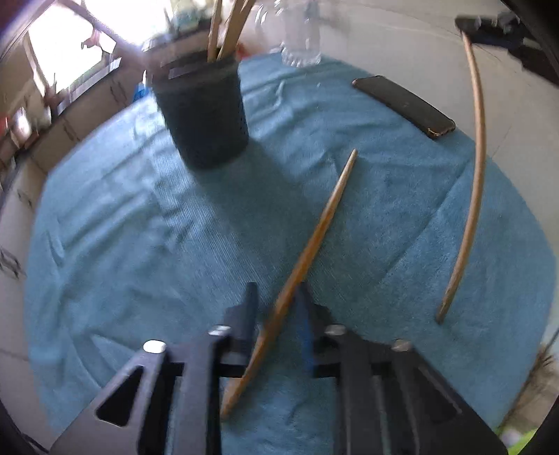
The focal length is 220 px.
By my estimate, pixel [140, 248] is 15.7 centimetres from the camera.
Pixel [362, 153] and pixel [374, 266] differ in depth, and the closer of them is pixel [374, 266].
Pixel [367, 147] has a depth from the camera of 19.3 centimetres.
For pixel [143, 154] versus pixel [316, 61], the deeper object is pixel [316, 61].
The distance from the camera to pixel [140, 207] is 17.9 centimetres.
Straight-line distance, pixel [143, 154] to pixel [140, 248]: 14.2 centimetres.
distance from pixel [362, 153] to pixel [140, 207] is roughly 22.5 centimetres
